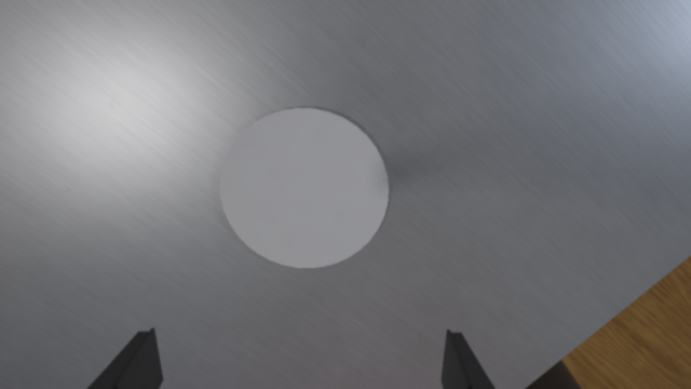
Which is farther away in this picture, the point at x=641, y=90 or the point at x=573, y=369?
The point at x=573, y=369.
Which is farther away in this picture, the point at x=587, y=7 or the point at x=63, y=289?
The point at x=63, y=289.
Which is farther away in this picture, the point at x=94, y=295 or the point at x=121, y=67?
The point at x=94, y=295.
